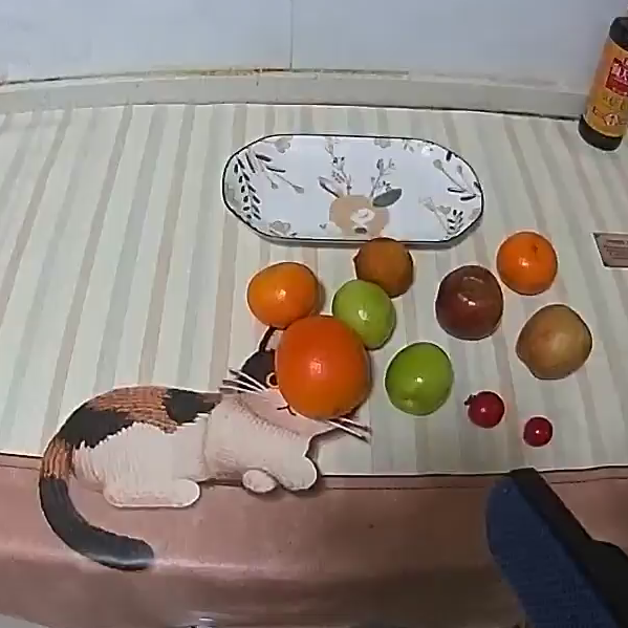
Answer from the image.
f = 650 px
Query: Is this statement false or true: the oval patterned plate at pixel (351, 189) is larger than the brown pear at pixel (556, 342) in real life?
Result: true
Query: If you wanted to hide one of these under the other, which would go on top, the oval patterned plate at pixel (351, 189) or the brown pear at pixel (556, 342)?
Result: the oval patterned plate
